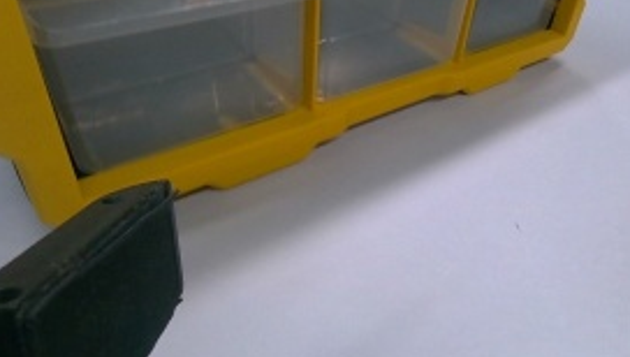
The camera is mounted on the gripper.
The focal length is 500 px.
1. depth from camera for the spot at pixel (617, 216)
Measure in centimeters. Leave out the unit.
25.8
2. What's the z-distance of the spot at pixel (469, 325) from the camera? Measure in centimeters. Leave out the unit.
20.5
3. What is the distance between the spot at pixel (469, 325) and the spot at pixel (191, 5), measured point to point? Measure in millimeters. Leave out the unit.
170
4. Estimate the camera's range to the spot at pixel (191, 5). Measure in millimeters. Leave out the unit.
198
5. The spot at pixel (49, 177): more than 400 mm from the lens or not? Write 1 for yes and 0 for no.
0
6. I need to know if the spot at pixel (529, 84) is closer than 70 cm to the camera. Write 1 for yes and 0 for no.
1
